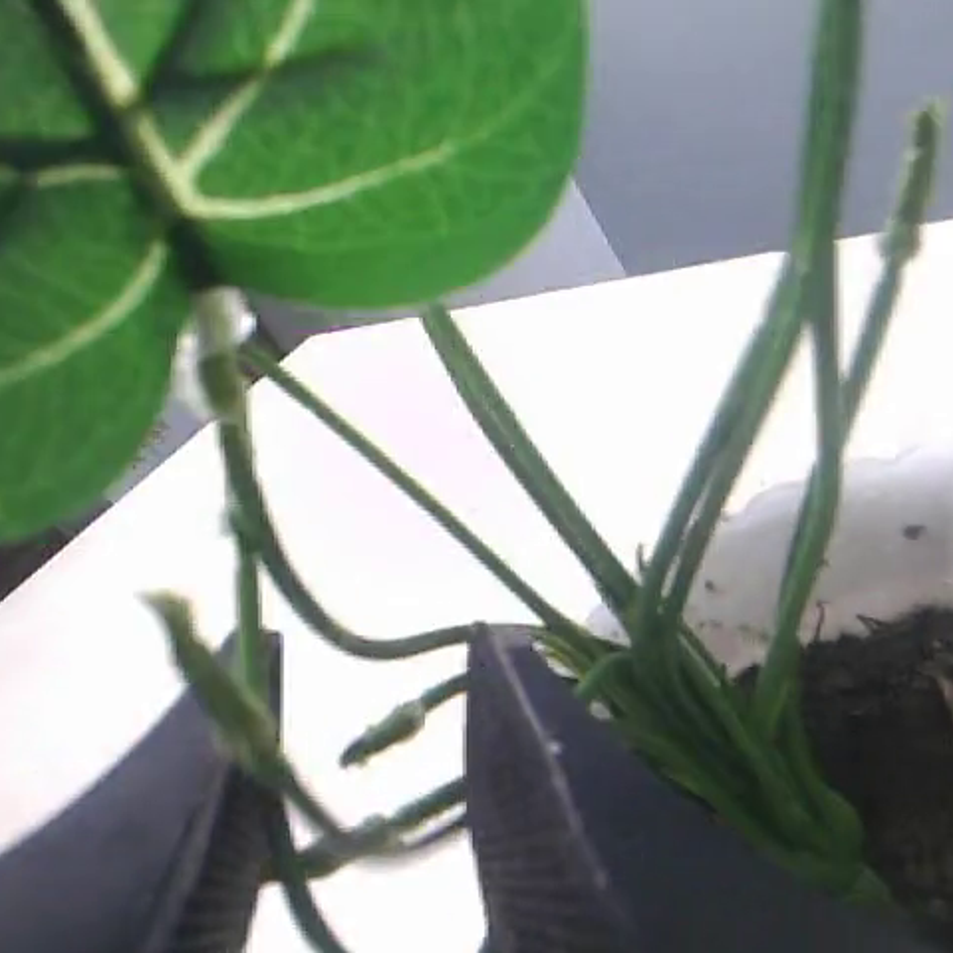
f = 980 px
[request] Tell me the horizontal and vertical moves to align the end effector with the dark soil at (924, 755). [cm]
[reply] Move 9.2 centimetres right and 3.7 centimetres down.
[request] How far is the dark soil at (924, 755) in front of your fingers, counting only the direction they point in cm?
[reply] Approx. 3.6 centimetres.
